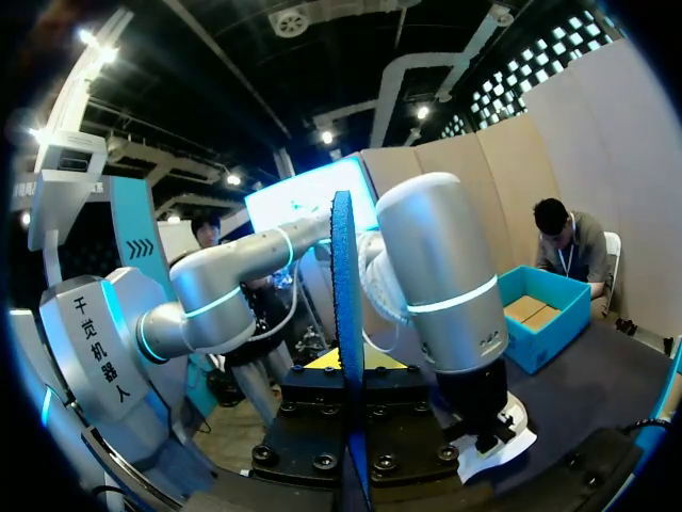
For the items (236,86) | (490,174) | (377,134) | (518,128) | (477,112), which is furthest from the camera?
(377,134)

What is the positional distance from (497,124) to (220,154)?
16.506 ft

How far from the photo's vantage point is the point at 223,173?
4.324 m

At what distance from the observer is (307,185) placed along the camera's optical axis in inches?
69.47

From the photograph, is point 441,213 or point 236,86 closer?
point 441,213

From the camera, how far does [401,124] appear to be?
4923mm

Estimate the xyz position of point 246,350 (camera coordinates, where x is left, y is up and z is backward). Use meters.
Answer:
(0.626, -0.502, -1.104)

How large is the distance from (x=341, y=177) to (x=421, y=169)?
96.5 centimetres

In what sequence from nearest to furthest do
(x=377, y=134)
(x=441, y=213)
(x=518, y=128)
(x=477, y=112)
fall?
1. (x=441, y=213)
2. (x=518, y=128)
3. (x=477, y=112)
4. (x=377, y=134)

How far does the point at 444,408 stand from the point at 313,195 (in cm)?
172.1

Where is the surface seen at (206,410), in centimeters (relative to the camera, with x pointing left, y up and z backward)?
(162.0, -159.3, -161.9)

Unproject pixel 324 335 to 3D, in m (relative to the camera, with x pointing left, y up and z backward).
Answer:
(0.342, -0.785, -2.311)

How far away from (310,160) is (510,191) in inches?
180.32

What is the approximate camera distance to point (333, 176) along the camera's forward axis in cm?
178.3

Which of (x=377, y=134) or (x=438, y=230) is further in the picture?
(x=377, y=134)

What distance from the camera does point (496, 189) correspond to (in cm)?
212.4

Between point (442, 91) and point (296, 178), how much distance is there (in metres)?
4.606

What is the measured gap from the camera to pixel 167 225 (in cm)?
217.6

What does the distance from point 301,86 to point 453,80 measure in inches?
128.62

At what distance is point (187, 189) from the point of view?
404.8 cm

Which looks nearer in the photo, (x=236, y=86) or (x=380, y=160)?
(x=380, y=160)

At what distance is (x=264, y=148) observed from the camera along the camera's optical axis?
4.425 meters

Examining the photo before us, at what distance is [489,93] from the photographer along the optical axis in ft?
9.491
